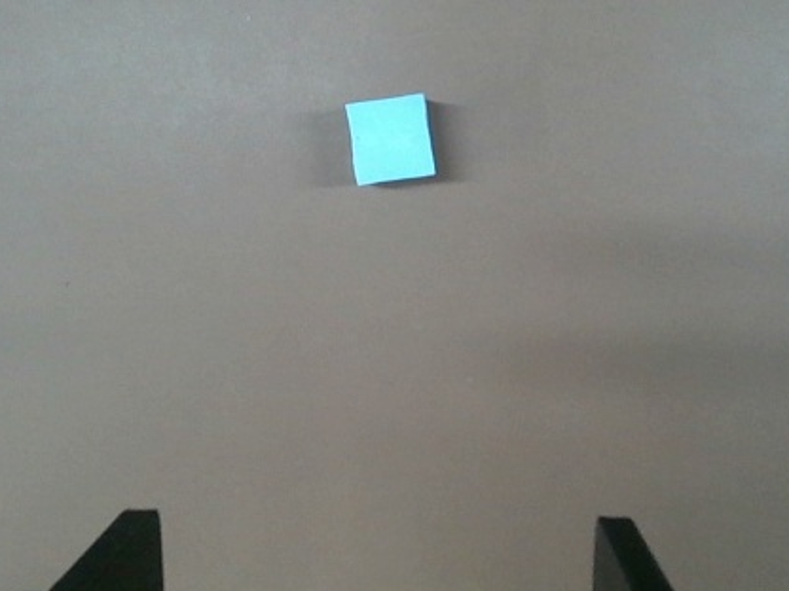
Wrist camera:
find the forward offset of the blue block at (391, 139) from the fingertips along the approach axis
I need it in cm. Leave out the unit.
38.8
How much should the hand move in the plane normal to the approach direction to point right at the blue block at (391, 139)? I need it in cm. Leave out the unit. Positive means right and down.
[-1.5, -13.3]
